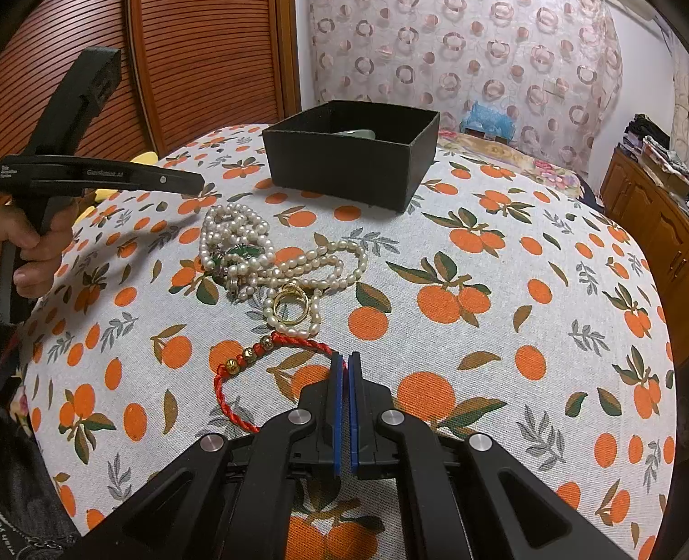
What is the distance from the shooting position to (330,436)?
7.1 centimetres

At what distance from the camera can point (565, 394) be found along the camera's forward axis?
0.107 metres

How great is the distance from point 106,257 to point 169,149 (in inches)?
32.60

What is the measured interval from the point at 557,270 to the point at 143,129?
3.634ft

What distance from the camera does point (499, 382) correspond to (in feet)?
0.388

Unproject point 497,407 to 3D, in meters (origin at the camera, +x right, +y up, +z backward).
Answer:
(0.073, -0.060, -0.109)

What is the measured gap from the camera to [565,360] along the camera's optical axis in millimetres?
121

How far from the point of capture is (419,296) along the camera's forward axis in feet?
0.514

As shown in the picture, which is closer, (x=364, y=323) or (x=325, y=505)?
(x=325, y=505)

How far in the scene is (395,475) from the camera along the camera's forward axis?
0.064 metres

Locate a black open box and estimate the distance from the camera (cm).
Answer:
[347,164], 20.1 cm

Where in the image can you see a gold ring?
[292, 307]

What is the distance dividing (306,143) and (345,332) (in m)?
0.150

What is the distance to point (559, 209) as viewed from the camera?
224mm

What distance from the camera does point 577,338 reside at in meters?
0.129

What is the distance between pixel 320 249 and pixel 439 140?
1.234 metres

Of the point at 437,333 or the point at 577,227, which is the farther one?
the point at 577,227

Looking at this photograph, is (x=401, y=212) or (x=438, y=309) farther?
(x=401, y=212)

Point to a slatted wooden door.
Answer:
(202, 55)

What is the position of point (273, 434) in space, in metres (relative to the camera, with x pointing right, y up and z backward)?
(-0.020, -0.042, -0.067)
